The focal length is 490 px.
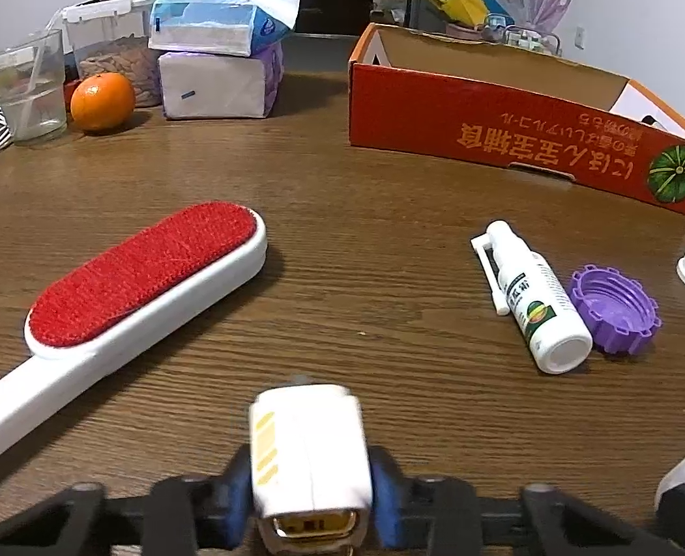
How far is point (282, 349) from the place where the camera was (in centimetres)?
21.5

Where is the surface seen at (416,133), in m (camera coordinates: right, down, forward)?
(0.059, -0.115, 0.374)

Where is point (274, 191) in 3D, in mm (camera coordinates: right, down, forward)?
(-45, -59, 325)

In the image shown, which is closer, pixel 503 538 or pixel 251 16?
pixel 503 538

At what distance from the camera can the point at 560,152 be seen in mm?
362

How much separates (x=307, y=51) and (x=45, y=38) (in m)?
3.672

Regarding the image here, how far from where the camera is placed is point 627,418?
19.3 centimetres

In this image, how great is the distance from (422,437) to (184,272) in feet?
0.405

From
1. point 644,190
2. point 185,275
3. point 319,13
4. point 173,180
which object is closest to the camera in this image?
point 185,275

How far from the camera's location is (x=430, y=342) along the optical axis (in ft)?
0.734

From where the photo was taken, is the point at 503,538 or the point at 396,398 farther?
the point at 396,398

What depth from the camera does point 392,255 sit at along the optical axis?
275mm

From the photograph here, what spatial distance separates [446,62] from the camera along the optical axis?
53.8cm

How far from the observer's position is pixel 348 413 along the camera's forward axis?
13.5cm

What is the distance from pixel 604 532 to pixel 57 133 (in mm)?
526

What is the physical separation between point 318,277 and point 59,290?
0.428ft

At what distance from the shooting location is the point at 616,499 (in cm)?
16.0

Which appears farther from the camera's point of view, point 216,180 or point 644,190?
point 644,190

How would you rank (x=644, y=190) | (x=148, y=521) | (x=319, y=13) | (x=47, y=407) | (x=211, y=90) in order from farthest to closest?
1. (x=319, y=13)
2. (x=211, y=90)
3. (x=644, y=190)
4. (x=47, y=407)
5. (x=148, y=521)

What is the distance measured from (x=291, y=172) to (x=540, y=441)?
0.249 metres

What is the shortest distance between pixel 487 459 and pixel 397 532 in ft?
0.314

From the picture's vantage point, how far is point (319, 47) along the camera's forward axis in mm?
3864

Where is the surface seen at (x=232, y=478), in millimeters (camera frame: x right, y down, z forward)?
(-27, 49, 111)
